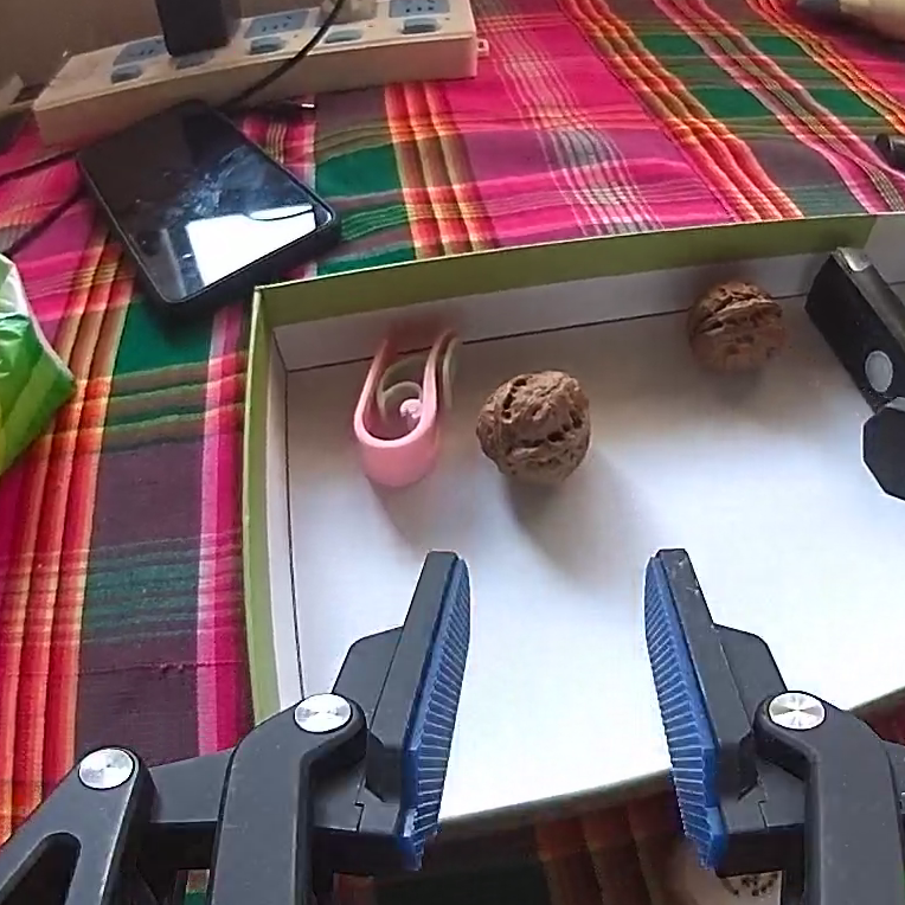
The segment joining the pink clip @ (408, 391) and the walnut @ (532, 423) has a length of 41 millimetres.
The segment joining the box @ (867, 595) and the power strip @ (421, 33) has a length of 327 millimetres.
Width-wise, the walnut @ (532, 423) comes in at 29 millimetres.
